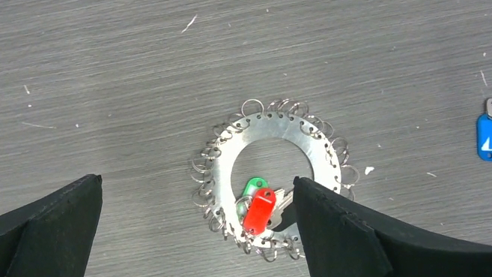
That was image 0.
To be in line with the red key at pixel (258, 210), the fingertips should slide 6 centimeters right.
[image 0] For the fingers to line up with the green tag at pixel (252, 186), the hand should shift 5 centimeters right.
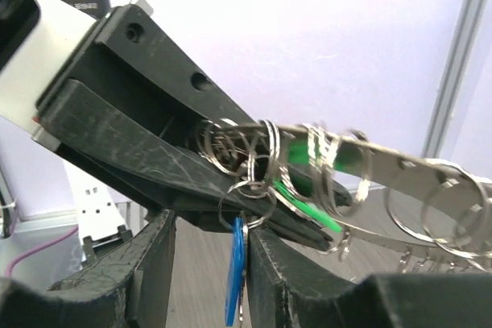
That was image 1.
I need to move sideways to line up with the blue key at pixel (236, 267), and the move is 1 centimeter right.
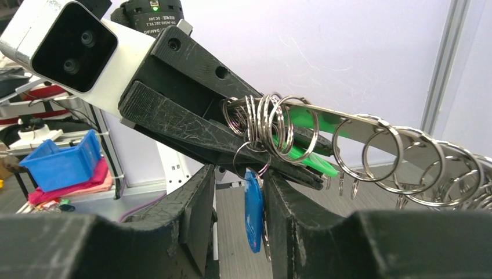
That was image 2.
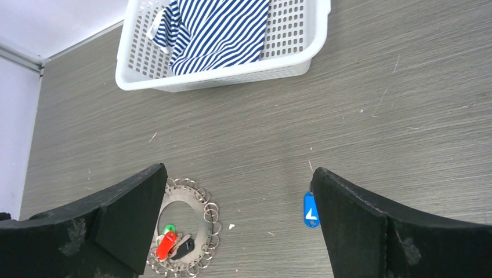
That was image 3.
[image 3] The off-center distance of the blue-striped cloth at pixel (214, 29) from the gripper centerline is 4 centimeters left.
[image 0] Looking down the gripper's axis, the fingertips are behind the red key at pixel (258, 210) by 8 centimeters.
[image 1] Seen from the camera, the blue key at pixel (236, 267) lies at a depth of 13 centimeters.
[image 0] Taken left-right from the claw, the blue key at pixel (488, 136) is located 30 centimeters right.
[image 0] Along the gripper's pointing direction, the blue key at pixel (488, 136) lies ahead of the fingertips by 14 centimeters.
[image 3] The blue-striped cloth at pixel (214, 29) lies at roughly 44 centimeters from the camera.
